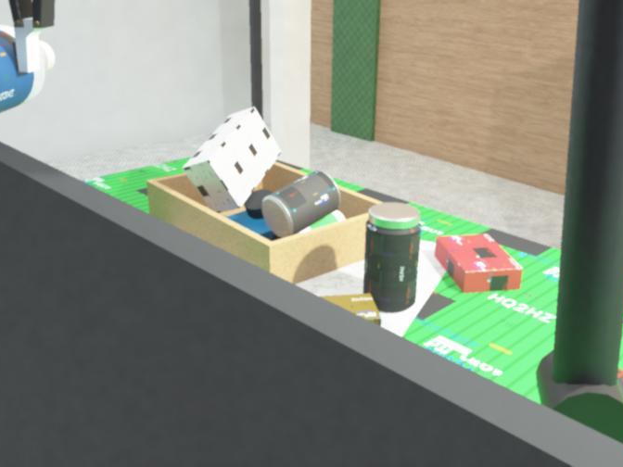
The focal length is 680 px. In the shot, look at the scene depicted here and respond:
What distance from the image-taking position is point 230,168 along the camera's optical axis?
114.5 cm

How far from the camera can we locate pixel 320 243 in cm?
103.0

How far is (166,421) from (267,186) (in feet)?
3.364

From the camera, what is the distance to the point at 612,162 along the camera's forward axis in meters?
0.471

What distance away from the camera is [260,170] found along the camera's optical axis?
1.207 metres

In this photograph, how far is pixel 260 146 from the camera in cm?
122.0

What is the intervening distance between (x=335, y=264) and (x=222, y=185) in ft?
0.766

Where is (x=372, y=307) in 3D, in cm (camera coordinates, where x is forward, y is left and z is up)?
(90.2, -8.1, -9.8)

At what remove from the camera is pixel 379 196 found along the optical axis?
55.09 inches

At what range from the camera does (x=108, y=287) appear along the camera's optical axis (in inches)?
15.27

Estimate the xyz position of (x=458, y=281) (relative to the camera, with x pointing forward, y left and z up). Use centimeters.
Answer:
(101.6, -22.2, -7.2)

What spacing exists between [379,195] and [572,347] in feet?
2.916

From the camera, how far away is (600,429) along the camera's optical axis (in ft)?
1.772

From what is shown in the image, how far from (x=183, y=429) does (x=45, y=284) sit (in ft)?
0.526
